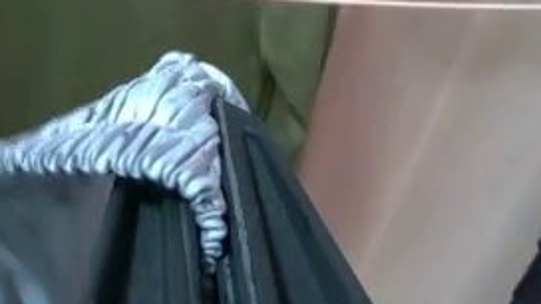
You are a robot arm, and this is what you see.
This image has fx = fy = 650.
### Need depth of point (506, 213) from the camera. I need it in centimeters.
77.5 cm

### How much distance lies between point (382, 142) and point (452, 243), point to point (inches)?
5.9 in

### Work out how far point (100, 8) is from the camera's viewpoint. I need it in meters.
0.572 m

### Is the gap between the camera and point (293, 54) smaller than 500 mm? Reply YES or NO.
NO

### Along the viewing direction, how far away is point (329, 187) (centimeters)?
83.8 cm

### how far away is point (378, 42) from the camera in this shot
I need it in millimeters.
739 mm

